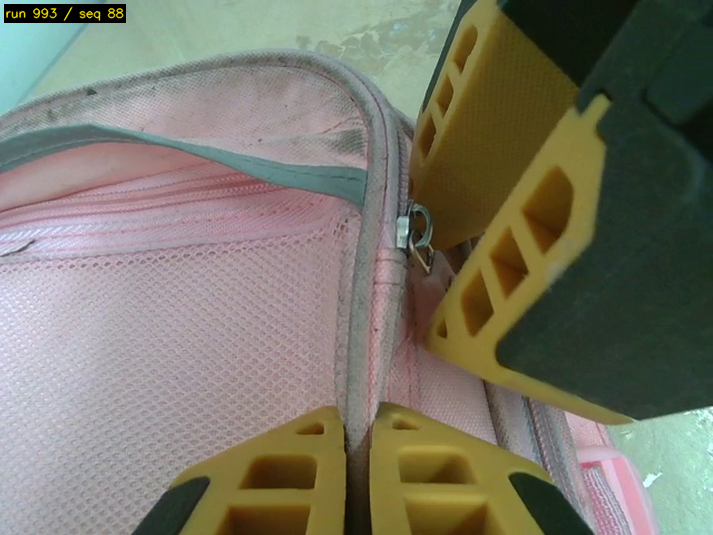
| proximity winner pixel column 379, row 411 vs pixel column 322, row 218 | pixel column 379, row 411 |
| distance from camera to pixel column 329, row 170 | 0.153 metres |
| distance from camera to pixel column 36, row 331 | 0.178 metres |
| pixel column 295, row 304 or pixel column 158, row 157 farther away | pixel column 158, row 157 |
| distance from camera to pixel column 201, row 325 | 0.159 metres |
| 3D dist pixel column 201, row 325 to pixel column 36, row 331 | 0.077 metres |
